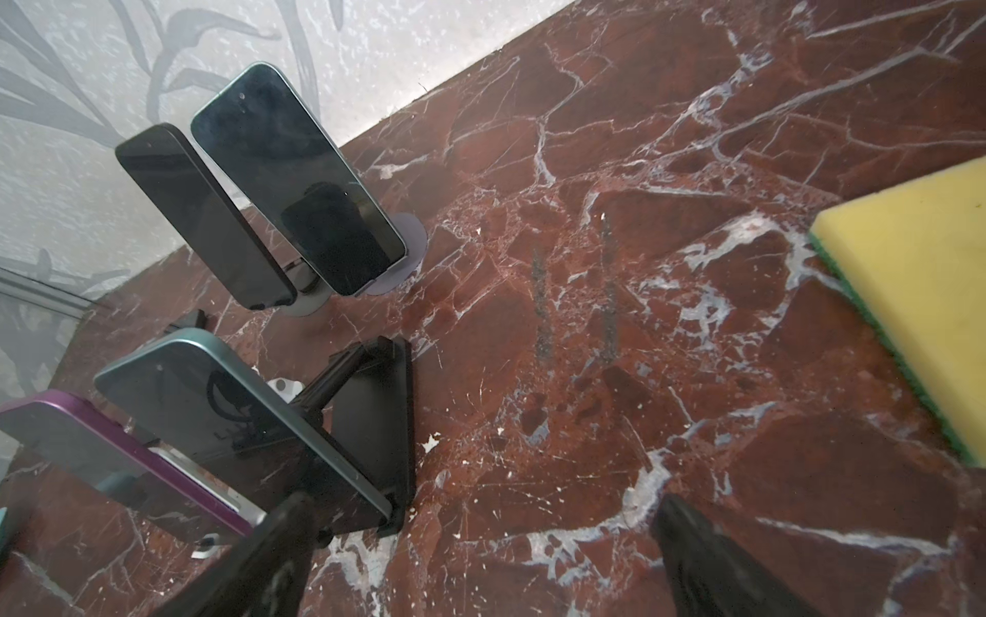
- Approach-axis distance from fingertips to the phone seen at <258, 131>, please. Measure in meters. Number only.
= 0.193
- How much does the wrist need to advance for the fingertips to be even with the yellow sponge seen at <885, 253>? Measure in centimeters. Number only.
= 9.0
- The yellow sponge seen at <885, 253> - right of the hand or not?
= yes
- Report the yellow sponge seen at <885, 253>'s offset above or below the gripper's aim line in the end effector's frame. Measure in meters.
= 0.038 up
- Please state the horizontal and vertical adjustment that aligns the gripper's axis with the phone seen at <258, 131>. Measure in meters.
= 0.142 left, 0.083 up
